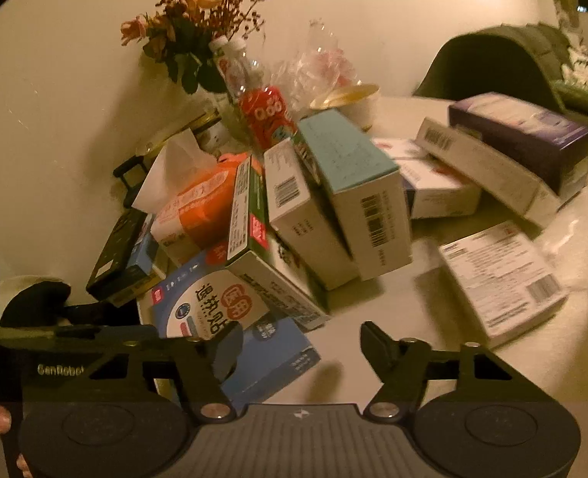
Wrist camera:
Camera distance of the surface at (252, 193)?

~20.7 centimetres

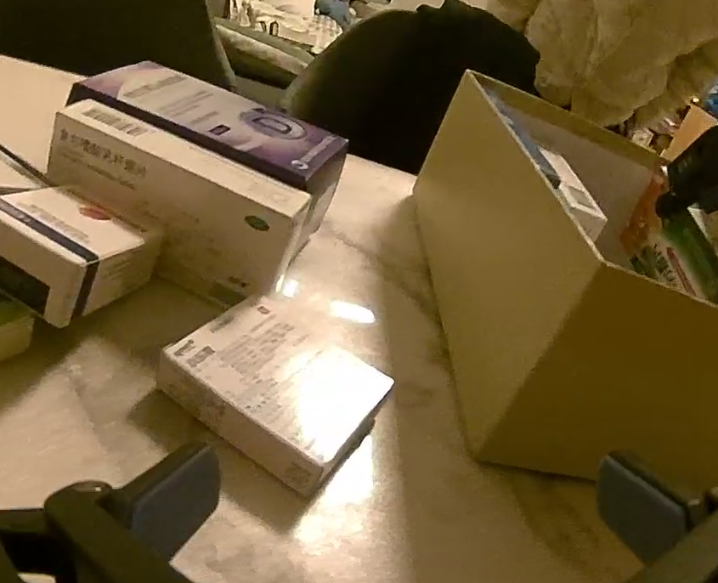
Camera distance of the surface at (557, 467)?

~28.6 centimetres

